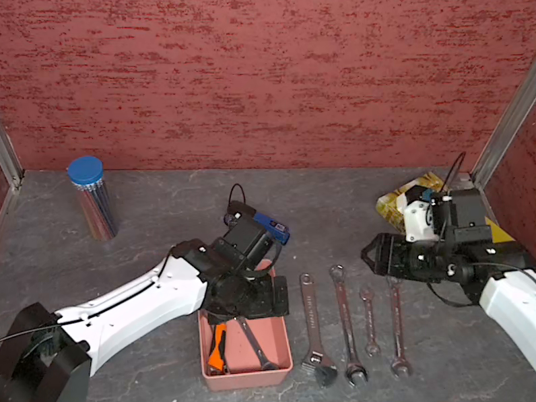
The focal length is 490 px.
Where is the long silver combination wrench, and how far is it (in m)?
(326, 372), 0.913 m
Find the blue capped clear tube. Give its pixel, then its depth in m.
(85, 173), 0.954 m
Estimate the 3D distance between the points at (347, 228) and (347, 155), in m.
0.204
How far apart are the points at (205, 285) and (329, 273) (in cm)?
52.2
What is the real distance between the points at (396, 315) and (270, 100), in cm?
53.5
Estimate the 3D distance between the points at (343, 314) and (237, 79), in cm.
54.4
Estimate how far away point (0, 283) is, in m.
1.044
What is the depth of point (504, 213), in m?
1.190
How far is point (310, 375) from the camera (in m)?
0.908
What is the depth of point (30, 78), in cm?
105.9
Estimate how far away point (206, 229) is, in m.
1.127
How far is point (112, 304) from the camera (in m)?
0.523
